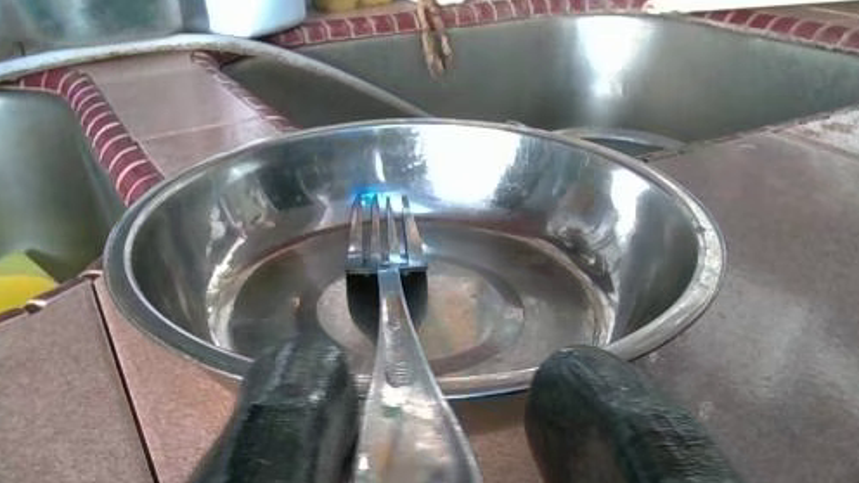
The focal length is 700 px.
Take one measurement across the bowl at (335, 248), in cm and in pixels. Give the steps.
True span ≈ 14.0 cm
Edge pixels: (115, 229), (719, 282)
Apparent span = √((719 - 115)² + (282 - 229)²) = 606 px
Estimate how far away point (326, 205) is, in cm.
22.7
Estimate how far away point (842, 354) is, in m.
0.170
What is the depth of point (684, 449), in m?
0.071
